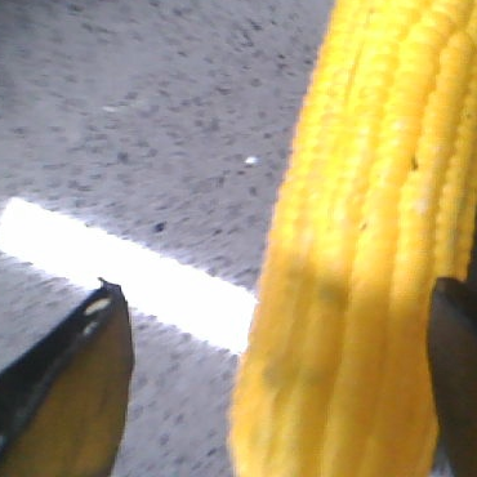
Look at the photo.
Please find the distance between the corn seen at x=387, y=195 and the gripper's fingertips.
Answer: about 0.049 m
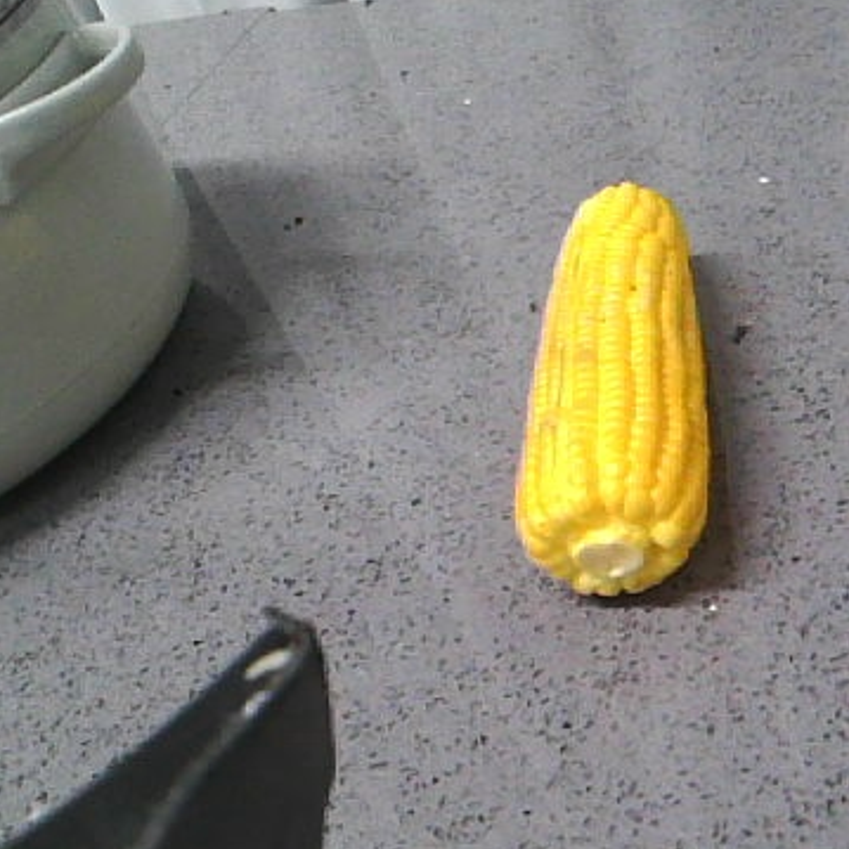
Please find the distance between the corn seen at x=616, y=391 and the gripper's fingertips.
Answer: about 0.188 m
